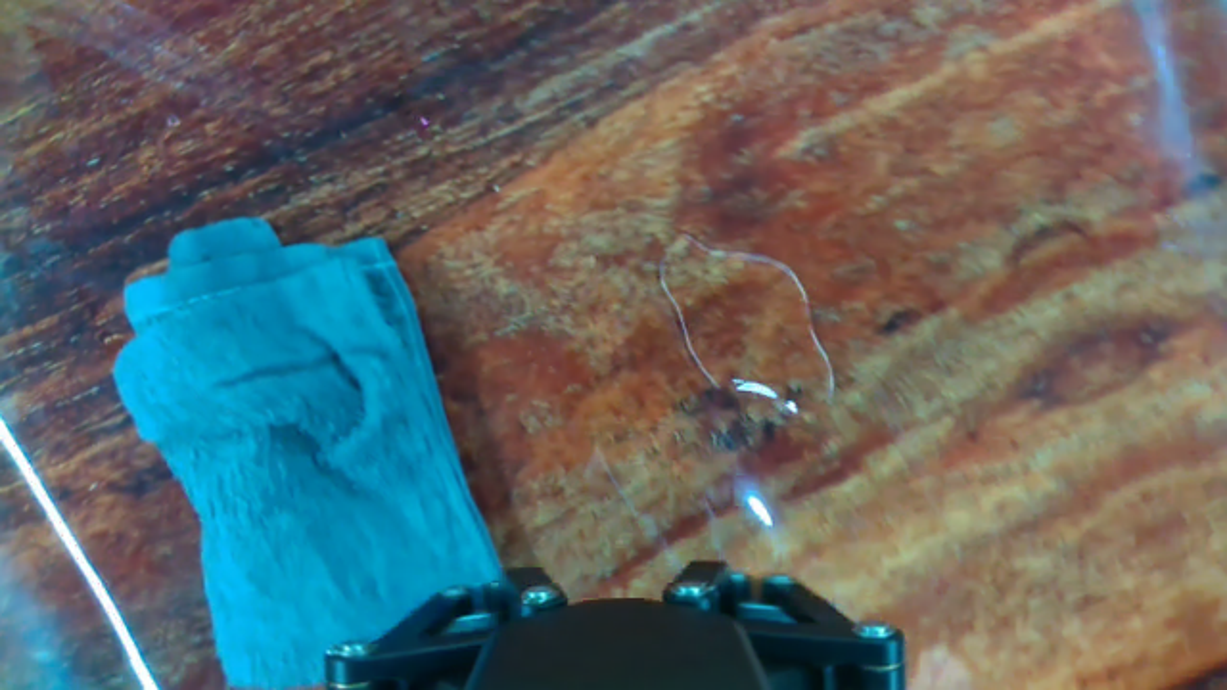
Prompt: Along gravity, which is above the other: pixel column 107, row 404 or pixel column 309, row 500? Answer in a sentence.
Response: The one that's higher is pixel column 309, row 500.

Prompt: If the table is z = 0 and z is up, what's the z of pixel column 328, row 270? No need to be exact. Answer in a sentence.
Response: Relative to the table, the height of pixel column 328, row 270 is 1 inch.

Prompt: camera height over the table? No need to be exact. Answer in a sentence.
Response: The lens's height over the table is 16 inches.

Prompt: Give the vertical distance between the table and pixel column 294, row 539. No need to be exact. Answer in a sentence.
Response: Relative to the table, the height of pixel column 294, row 539 is 2 inches.

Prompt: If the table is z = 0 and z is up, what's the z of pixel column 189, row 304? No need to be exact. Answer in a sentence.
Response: Pixel column 189, row 304 is 2 inches above the table.

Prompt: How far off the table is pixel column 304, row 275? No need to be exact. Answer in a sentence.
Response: Measured up from the table, pixel column 304, row 275 is at 1 inch.

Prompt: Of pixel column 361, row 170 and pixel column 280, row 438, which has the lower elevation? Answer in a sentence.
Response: Of pixel column 361, row 170 and pixel column 280, row 438, pixel column 361, row 170 is lower.

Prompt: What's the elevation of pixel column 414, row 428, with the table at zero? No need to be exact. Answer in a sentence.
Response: Measured up from the table, pixel column 414, row 428 is at 1 inch.

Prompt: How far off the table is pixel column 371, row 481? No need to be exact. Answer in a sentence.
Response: Pixel column 371, row 481 is 1 inch above the table.

